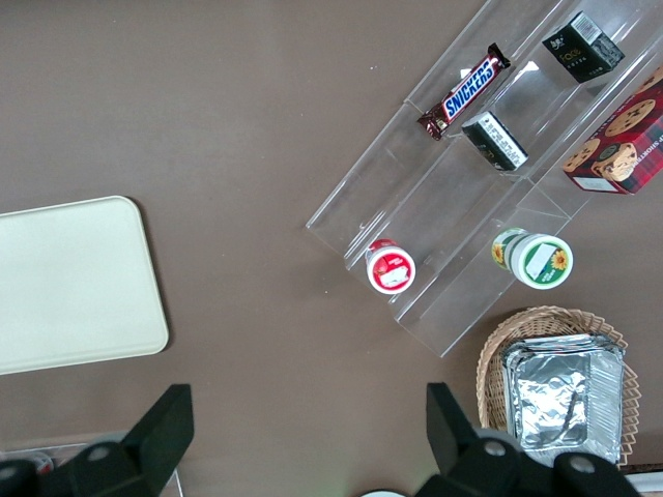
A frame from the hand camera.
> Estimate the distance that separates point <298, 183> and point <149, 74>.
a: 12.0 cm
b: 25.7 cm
b
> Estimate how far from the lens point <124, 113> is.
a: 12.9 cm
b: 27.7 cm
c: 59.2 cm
c
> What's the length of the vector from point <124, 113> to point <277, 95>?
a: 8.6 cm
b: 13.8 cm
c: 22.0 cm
c
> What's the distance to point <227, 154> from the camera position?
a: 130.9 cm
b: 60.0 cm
b
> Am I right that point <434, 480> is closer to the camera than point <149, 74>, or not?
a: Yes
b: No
a
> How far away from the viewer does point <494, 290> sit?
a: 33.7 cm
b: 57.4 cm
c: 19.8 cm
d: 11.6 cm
b
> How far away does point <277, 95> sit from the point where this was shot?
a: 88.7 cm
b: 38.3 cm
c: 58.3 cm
c
